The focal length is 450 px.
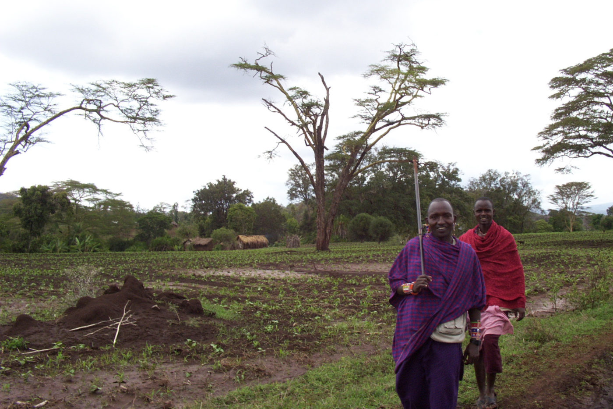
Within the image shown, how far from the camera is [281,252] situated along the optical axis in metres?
25.9

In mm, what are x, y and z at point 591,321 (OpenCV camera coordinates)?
(3986, 1630, 6316)

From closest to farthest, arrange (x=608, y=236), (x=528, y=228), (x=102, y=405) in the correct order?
(x=102, y=405), (x=608, y=236), (x=528, y=228)

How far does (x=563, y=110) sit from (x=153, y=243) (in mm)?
28121

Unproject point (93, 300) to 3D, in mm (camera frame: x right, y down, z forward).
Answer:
(-2806, 1271, 5957)

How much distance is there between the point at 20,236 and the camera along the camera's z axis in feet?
95.6

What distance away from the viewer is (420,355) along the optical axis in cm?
284

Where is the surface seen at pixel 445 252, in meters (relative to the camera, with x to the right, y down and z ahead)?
(0.92, 0.32, 3.00)

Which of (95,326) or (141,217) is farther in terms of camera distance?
(141,217)

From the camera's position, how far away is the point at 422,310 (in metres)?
2.85

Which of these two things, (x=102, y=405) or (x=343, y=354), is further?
(x=343, y=354)

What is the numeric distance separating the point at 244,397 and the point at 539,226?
55121 millimetres

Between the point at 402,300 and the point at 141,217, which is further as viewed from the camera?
the point at 141,217

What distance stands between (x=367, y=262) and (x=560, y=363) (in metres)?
12.3

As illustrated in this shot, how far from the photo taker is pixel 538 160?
981 inches

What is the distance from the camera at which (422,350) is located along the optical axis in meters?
2.83

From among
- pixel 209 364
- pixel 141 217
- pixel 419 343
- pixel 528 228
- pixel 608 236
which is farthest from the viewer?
pixel 528 228

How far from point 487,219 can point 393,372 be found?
6.02 feet

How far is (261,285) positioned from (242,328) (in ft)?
15.2

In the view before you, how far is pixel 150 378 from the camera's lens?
13.9 ft

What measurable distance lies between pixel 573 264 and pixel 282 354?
11999 millimetres

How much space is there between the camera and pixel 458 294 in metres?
2.88

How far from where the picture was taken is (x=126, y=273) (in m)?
13.5
